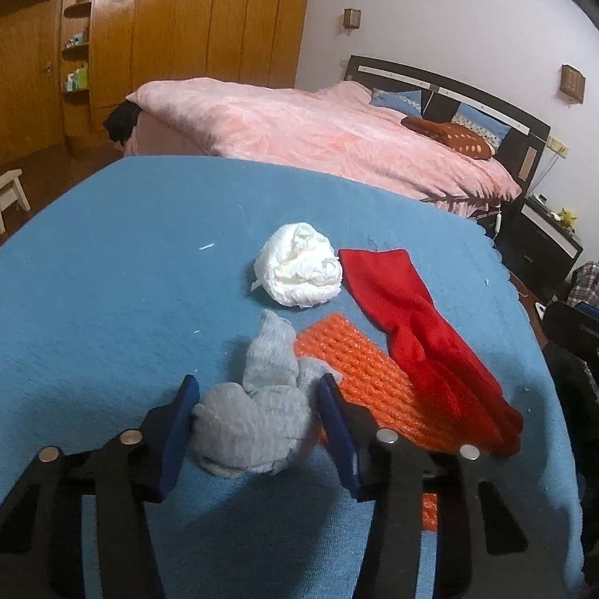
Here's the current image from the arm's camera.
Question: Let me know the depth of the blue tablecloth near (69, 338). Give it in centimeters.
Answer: About 15.1 centimeters.

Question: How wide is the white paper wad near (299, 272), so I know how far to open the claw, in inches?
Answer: About 2.3 inches.

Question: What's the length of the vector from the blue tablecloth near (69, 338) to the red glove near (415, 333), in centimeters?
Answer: About 22.8 centimeters.

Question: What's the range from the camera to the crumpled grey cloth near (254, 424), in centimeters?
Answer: About 9.6 centimeters.

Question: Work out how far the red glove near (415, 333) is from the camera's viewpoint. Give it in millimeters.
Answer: About 181 millimeters.

